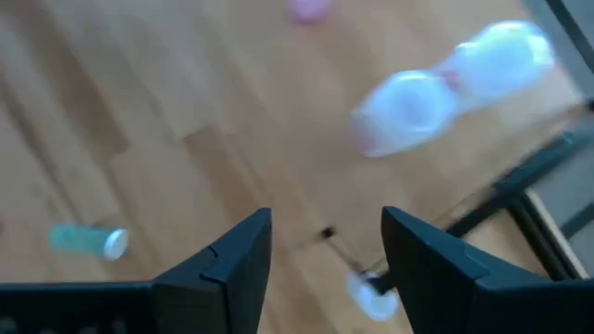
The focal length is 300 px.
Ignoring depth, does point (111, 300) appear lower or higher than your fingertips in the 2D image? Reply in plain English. Point (111, 300) is lower in the 2D image.
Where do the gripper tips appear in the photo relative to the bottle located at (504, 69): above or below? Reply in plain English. In the photo, the gripper tips are below the bottle located at (504, 69).
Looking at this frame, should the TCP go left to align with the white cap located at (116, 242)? yes
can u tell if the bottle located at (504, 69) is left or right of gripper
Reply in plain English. In this image, the bottle located at (504, 69) sits on the gripper's right.
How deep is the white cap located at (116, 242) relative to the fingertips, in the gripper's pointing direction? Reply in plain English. To be level with the white cap located at (116, 242), the gripper must still advance 14.7 centimeters.
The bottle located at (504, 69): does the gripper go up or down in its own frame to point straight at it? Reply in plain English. For pointing at the bottle located at (504, 69), the required vertical shift in gripper coordinates is up.
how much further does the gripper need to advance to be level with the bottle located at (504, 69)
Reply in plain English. Projected onto the approach axis, the distance from the fingertips to the bottle located at (504, 69) comes to 5.7 centimeters.
